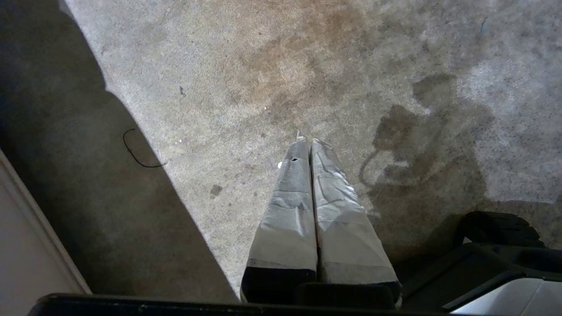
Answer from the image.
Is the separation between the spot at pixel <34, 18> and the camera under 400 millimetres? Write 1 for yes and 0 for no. 0
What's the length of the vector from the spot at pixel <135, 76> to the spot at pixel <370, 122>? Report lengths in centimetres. 42.2 centimetres.
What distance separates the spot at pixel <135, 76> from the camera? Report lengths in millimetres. 501 millimetres.
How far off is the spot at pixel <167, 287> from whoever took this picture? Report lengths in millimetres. 559 millimetres.
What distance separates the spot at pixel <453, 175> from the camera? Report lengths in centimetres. 50.0 centimetres.
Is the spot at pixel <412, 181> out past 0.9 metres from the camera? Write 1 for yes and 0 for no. 0
